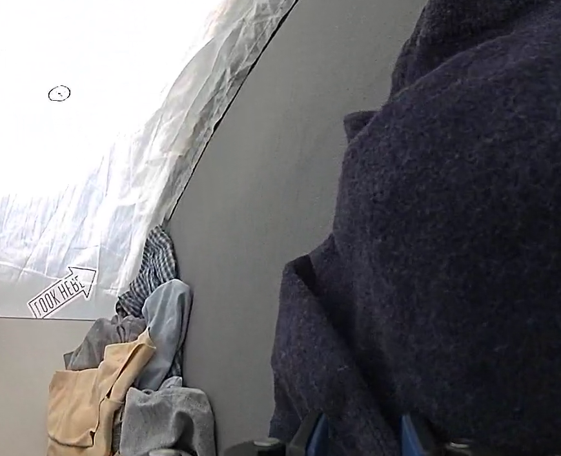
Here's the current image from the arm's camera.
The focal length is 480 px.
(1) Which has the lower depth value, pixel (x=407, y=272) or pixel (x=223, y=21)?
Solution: Pixel (x=407, y=272) is the nearer one.
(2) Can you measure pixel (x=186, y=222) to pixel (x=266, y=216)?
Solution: I get 266 mm.
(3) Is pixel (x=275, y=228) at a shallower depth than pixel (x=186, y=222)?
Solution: Yes
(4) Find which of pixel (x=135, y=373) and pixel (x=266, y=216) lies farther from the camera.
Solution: Pixel (x=135, y=373) is deeper.
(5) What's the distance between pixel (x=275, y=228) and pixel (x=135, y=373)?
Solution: That's roughly 288 mm.
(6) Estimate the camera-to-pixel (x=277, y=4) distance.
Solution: Roughly 406 mm.
